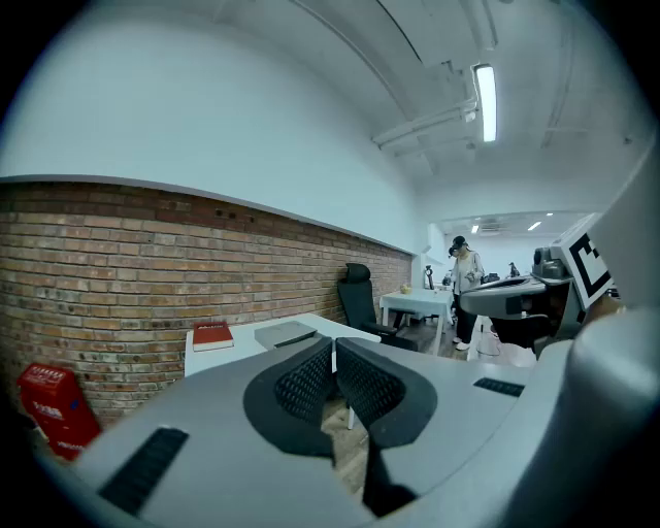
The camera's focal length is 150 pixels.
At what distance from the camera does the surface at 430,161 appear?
Roughly 2.34m.
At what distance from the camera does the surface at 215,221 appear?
Roughly 0.68m.
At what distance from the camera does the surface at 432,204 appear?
Roughly 2.66m.
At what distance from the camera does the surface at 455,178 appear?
Roughly 2.34m.
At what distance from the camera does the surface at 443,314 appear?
Roughly 1.36m.
